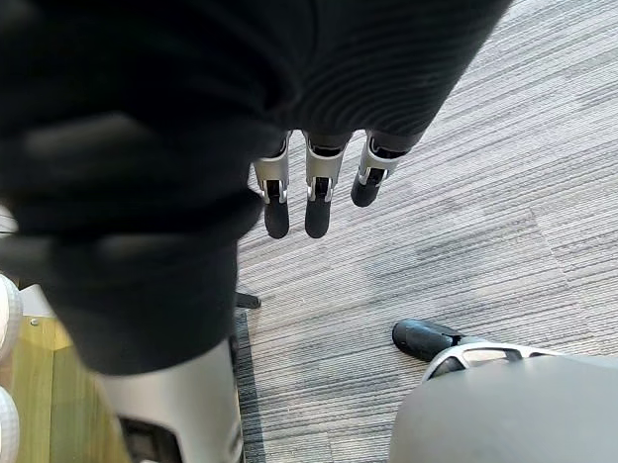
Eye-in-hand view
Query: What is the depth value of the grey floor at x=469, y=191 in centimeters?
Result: Roughly 56.4cm.
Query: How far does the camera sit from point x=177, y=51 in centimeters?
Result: Roughly 3.9cm from the viewpoint.
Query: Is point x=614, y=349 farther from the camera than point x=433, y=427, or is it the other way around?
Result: Point x=614, y=349, I'd say.
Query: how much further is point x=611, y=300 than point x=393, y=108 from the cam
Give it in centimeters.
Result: 36.1cm.
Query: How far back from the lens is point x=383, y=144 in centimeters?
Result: About 12.2cm from the camera.
